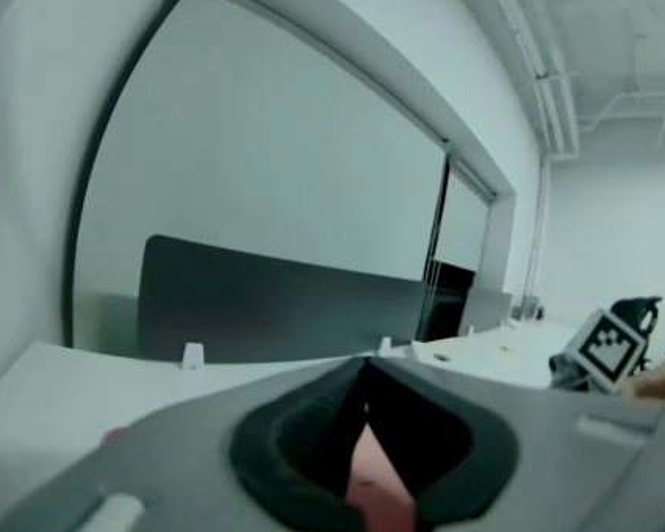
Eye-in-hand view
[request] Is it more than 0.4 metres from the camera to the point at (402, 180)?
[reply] Yep.
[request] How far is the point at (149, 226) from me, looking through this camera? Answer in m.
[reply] Depth: 0.484 metres.
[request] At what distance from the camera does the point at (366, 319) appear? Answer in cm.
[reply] 67.9 centimetres.
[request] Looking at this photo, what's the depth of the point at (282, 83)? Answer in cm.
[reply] About 58.9 centimetres.
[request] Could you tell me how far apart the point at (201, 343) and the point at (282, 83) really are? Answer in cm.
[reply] It's about 72.4 centimetres.
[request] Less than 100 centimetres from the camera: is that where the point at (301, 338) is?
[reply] Yep.
